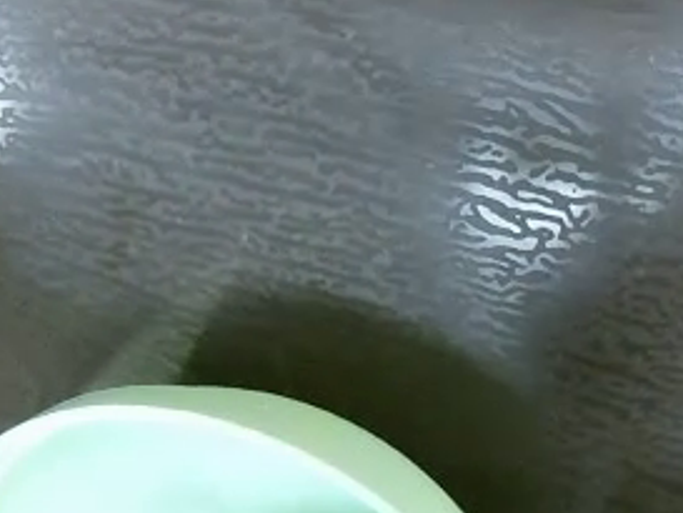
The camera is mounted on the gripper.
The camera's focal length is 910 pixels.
what is distance of the spot at (451, 16) to the camera
(in centimetres) Just the number.
15.5
Is the spot at (173, 304) out past 40 cm from the camera? (Y/N)
N
depth from camera for the spot at (178, 73)
(in centimetres) Just the number.
17.2
Looking at this photo, what's the depth of the spot at (606, 349) in centimetres? Just the number.
15.6
Compute the norm of the vector from the spot at (351, 384) to the spot at (178, 73). (in centimetres) Just the number.
6.8
I'd like the distance from the camera to the spot at (351, 384). (in centimetres) Just the number.
17.2
